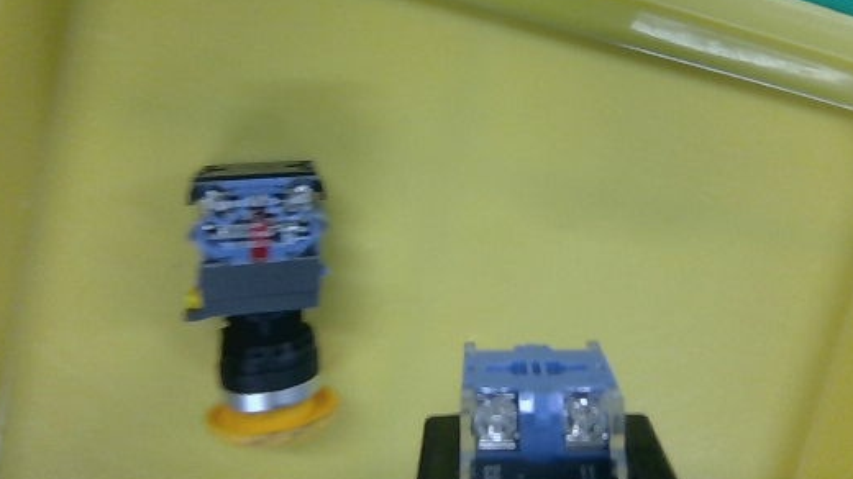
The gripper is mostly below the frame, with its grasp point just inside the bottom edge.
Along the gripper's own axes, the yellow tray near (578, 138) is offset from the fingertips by 0.7 inches right, 2.6 inches up and 3.4 inches forward.
